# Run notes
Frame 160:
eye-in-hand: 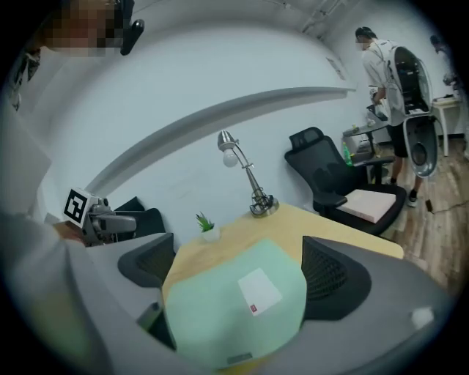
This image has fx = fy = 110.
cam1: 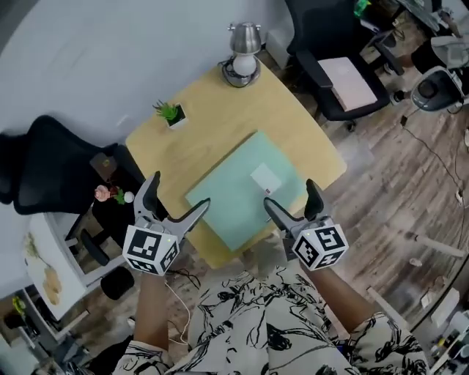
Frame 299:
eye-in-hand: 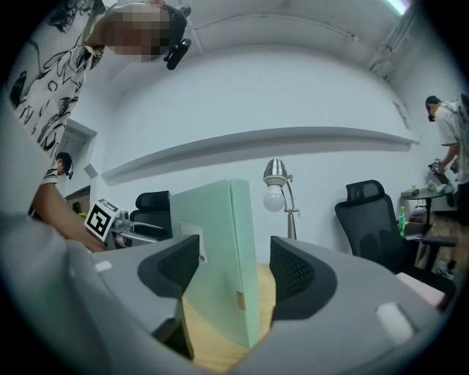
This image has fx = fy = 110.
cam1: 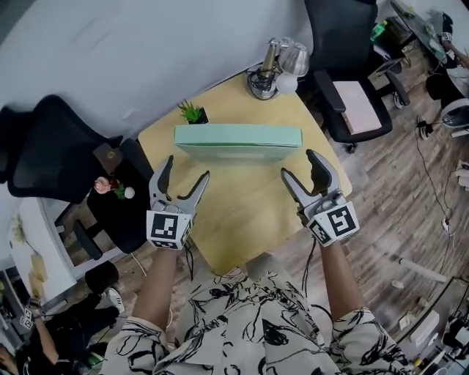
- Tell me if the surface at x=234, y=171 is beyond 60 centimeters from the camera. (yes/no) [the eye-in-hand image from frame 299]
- Yes
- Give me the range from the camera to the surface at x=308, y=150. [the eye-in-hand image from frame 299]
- Roughly 80.0 centimeters
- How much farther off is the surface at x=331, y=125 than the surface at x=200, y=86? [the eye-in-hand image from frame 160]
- Roughly 50.0 centimeters
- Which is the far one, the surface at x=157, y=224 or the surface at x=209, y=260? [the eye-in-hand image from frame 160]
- The surface at x=157, y=224
